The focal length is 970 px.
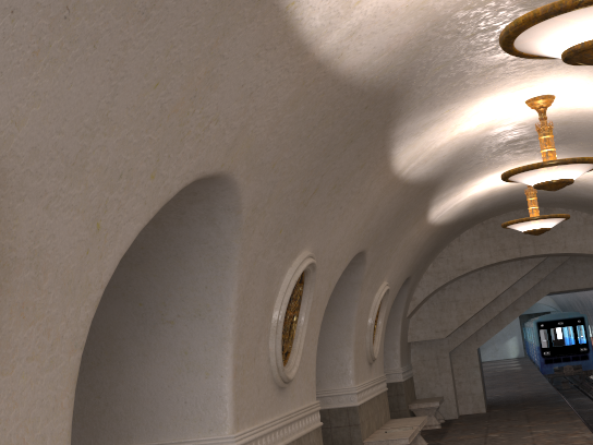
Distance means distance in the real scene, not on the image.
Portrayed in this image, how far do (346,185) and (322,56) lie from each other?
10.0ft

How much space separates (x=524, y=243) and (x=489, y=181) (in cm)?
489

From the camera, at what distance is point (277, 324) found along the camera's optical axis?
8.20 metres

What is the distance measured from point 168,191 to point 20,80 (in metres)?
1.77

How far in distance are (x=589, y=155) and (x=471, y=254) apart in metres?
6.35

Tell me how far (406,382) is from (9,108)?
1655 centimetres

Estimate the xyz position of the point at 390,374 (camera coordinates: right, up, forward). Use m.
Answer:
(1.82, -2.93, 18.76)

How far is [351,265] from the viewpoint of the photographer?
482 inches

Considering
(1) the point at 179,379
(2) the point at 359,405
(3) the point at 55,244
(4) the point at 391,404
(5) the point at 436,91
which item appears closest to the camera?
(3) the point at 55,244

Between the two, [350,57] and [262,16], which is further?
[350,57]

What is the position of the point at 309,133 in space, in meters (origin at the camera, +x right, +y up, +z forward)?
(0.09, 0.63, 6.78)

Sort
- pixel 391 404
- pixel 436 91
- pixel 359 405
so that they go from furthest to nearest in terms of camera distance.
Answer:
1. pixel 391 404
2. pixel 359 405
3. pixel 436 91

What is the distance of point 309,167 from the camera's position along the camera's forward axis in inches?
289

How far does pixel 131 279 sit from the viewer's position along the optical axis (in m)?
6.98

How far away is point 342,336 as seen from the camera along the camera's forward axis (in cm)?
1295

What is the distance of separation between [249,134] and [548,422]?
44.1 feet

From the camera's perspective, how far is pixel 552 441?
48.6ft

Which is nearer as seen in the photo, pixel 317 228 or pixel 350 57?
pixel 350 57

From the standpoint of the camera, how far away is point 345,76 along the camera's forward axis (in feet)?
21.1

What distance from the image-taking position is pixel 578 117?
1082 centimetres

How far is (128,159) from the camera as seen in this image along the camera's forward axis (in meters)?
4.45

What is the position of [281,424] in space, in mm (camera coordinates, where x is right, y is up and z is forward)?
(-129, -1756, 8475)

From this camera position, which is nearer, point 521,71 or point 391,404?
point 521,71
